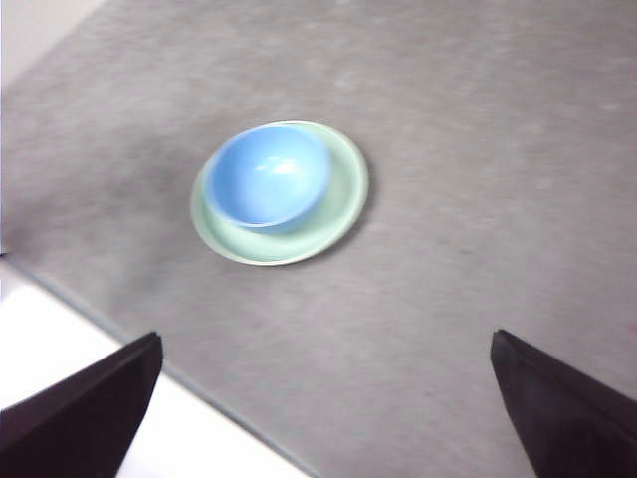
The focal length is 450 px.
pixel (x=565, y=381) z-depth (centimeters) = 9
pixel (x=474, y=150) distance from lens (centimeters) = 52
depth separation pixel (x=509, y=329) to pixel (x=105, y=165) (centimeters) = 19
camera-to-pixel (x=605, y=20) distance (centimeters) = 58
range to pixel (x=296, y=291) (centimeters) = 47
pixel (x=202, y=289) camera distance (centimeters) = 49
